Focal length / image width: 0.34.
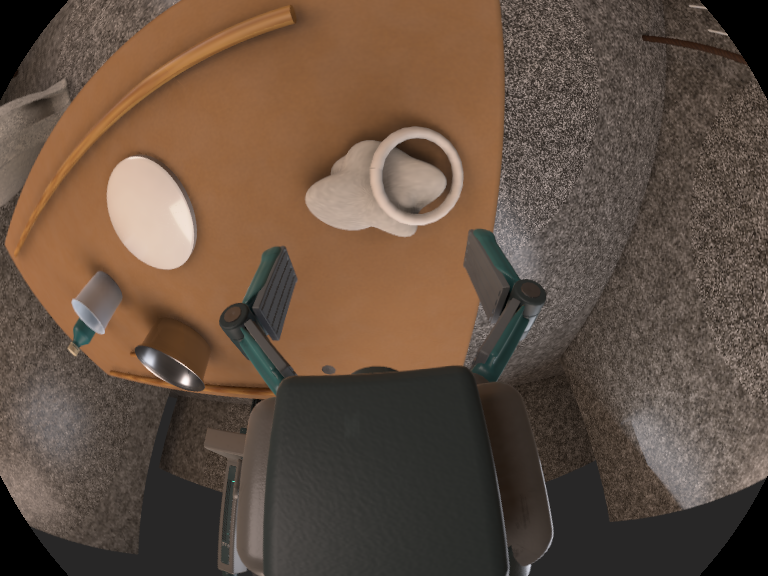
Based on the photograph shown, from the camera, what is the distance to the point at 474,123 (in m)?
0.216

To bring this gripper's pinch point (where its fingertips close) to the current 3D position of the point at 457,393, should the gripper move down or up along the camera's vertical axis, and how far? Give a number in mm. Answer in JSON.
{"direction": "down", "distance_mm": 33}

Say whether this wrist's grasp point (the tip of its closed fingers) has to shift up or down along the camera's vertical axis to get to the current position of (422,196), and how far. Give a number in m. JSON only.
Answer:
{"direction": "up", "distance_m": 0.074}

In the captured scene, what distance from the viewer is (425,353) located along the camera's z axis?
493 mm

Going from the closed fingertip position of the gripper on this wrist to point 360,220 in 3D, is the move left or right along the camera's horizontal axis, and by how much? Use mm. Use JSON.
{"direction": "left", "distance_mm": 22}

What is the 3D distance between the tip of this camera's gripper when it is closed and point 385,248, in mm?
190

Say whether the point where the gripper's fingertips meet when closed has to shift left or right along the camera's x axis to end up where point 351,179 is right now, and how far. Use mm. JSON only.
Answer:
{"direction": "left", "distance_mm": 28}

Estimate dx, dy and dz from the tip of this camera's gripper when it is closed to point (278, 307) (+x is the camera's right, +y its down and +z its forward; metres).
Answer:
(-0.046, 0.027, -0.021)

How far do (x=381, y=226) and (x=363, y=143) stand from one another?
0.089m

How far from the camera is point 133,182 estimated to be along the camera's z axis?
0.670ft

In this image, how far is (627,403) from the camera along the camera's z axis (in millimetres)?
1179

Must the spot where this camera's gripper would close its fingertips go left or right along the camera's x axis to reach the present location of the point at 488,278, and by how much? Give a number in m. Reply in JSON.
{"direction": "right", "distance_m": 0.050}

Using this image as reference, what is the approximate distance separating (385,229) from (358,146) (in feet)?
0.302

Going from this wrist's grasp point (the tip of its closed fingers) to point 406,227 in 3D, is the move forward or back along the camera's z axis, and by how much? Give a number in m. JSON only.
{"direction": "forward", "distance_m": 0.131}

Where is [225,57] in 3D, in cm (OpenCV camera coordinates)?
(-15.8, -22.9, 14.6)

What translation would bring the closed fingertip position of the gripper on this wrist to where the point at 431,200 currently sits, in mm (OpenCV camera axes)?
(53, -73, 119)

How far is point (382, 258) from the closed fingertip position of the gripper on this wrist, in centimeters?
19.9

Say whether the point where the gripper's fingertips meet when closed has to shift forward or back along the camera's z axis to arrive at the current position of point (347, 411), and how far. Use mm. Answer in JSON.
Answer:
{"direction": "back", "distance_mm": 103}

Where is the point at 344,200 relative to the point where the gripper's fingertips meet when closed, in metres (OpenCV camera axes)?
(-0.036, -0.069, 0.110)

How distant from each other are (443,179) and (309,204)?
13.9 cm
